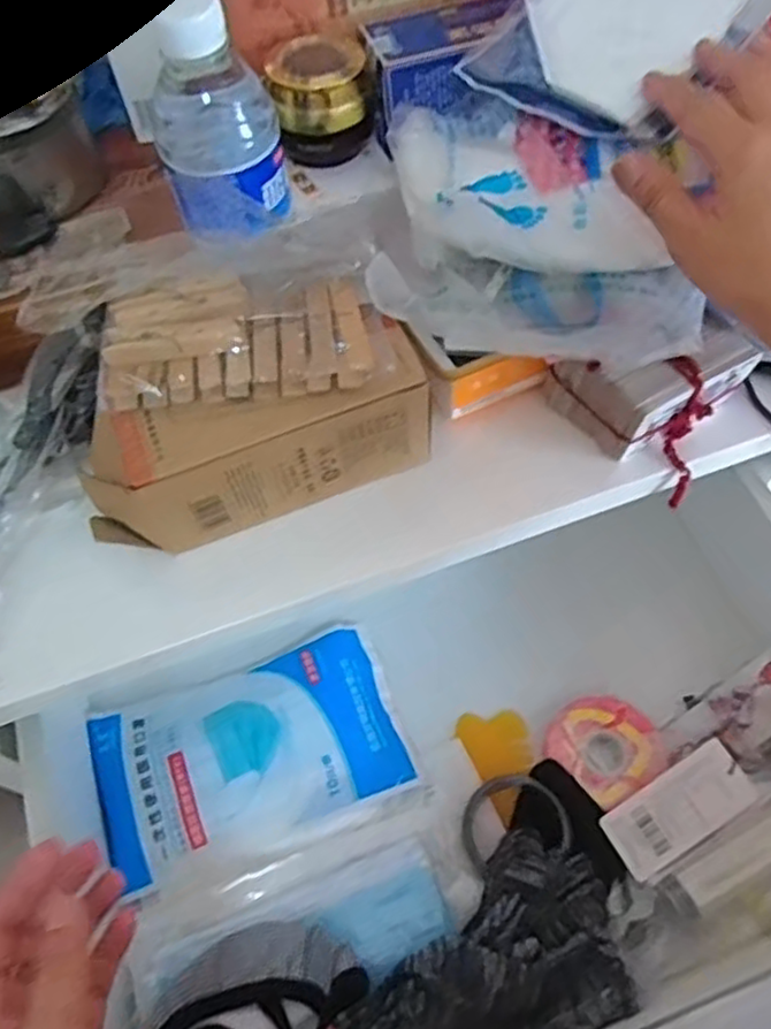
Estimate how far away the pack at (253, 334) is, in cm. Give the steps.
Endpoints: (100, 349), (365, 325)
True size: about 14.1 cm
Apparent size = sqrt((365 - 100)^2 + (349 - 325)^2) = 266 px
Focal length: about 760 px
Depth = focal length * true size / apparent size = 760 * 14.1 / 266 = 40.3 cm
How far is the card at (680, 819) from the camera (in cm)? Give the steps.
Endpoints: (619, 854), (741, 767)
True size: about 9.8 cm
Apparent size = sqrt((741 - 619)^2 + (854 - 767)^2) = 150 px
Depth = focal length * true size / apparent size = 760 * 9.8 / 150 = 49.7 cm
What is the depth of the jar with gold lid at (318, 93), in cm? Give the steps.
Endpoints: (318, 34), (318, 168)
True size: about 8.1 cm
Apparent size = 168 - 34 = 134 px
Depth = focal length * true size / apparent size = 760 * 8.1 / 134 = 45.9 cm
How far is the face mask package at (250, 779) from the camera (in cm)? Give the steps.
Endpoints: (101, 818), (391, 708)
True size: about 21.7 cm
Apparent size = sqrt((391 - 101)^2 + (818 - 708)^2) = 310 px
Depth = focal length * true size / apparent size = 760 * 21.7 / 310 = 53.2 cm
